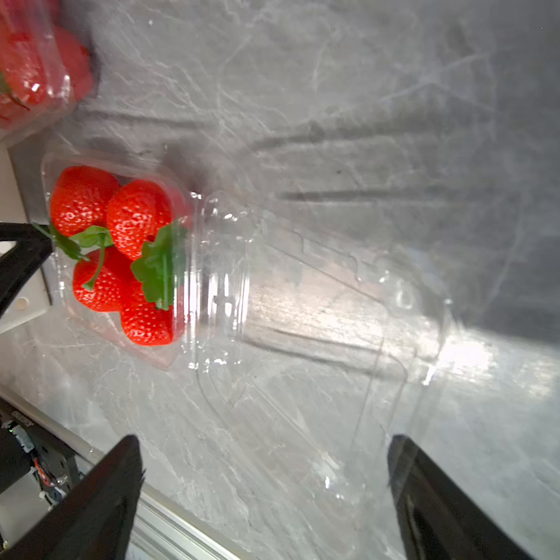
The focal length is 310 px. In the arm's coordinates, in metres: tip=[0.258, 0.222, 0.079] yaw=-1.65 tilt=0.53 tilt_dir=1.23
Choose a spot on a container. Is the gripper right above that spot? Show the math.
Container: pixel (310, 341)
Going straight down, the gripper lands at: (336, 344)
Gap right in the image ≈ -0.013 m
Gap up in the image ≈ -0.002 m
Image right, in the arm's axes = (cos(yaw), sin(yaw)) = (cos(-1.65), sin(-1.65)) = (-0.079, -0.997)
Image up, in the arm's axes = (-sin(yaw), cos(yaw)) = (0.997, -0.079)
Move = gap right × image right + gap up × image up = -0.013 × (-0.079, -0.997) + (-0.002) × (0.997, -0.079) = (-0.001, 0.013) m
Goal = tip + move = (0.258, 0.222) + (-0.001, 0.013) = (0.257, 0.235) m
Length of the move = √((-0.001)² + 0.013²) = 0.013 m
Lined up (within 0.02 m)? 0.013 < 0.02, so yes
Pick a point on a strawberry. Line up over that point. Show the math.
Strawberry: pixel (86, 187)
Going straight down, the gripper lands at: (336, 344)
Gap right in the image ≈ -0.130 m
Gap up in the image ≈ 0.064 m
Image right, in the arm's axes = (cos(yaw), sin(yaw)) = (cos(-1.65), sin(-1.65)) = (-0.079, -0.997)
Image up, in the arm's axes = (-sin(yaw), cos(yaw)) = (0.997, -0.079)
Move = gap right × image right + gap up × image up = -0.130 × (-0.079, -0.997) + 0.064 × (0.997, -0.079) = (0.074, 0.125) m
Goal = tip + move = (0.258, 0.222) + (0.074, 0.125) = (0.332, 0.347) m
Length of the move = √(0.074² + 0.125²) = 0.145 m
Lined up before moving (within 0.02 m)? 0.145 ≥ 0.02, so no
